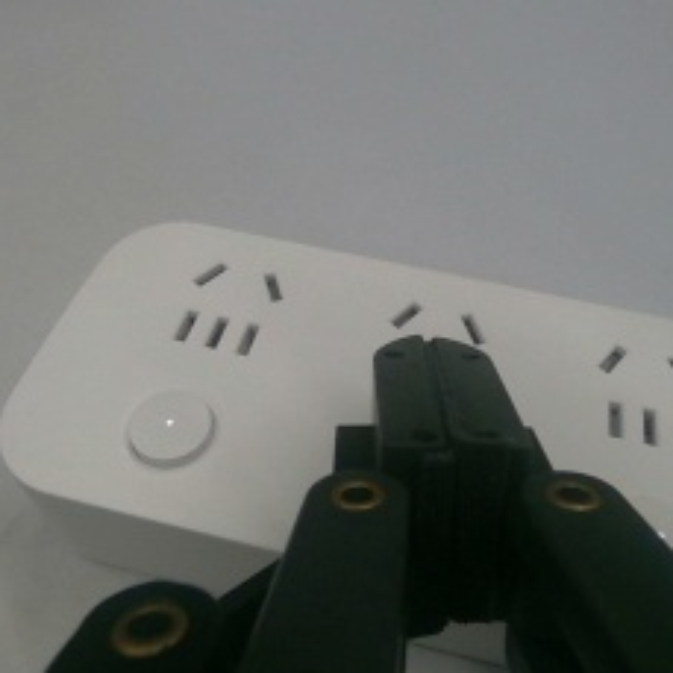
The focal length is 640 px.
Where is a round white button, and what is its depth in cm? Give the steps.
Position in the image: (171, 430)
Opposite edges: (127, 429), (213, 429)
Apparent size = 213 - 127 = 86 px
Actual size: about 1.5 cm
Distance = focal length * actual size / apparent size = 640 * 1.5 / 86 = 11.2 cm
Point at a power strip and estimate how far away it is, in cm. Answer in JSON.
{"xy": [553, 398], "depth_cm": 12.2}
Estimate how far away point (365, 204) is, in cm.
20.0
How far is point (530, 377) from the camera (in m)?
0.125
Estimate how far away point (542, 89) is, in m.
0.244
